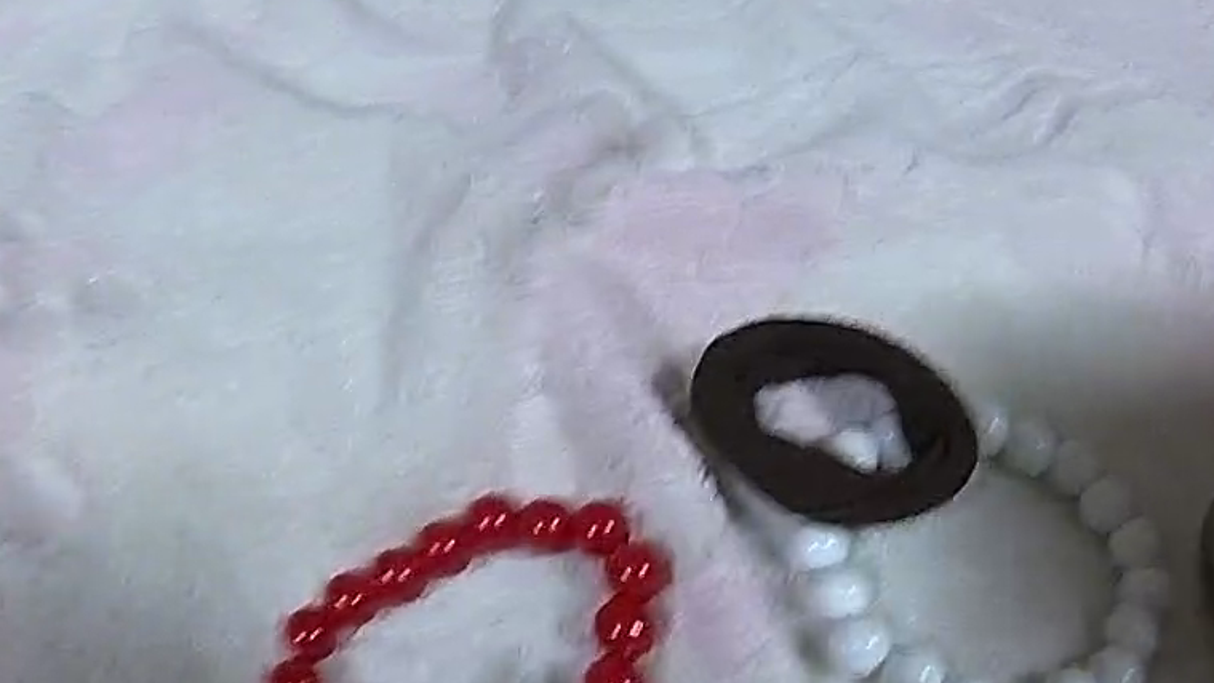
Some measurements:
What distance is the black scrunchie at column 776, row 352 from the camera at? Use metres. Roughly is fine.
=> roughly 0.17 m
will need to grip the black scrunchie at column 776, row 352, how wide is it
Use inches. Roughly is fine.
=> roughly 2 in
